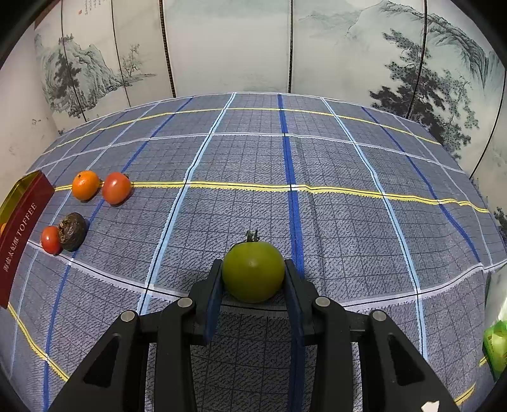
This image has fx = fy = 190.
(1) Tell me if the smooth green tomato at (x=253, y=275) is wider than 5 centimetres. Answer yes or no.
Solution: No
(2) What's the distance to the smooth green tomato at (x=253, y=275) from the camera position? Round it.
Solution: About 10 centimetres.
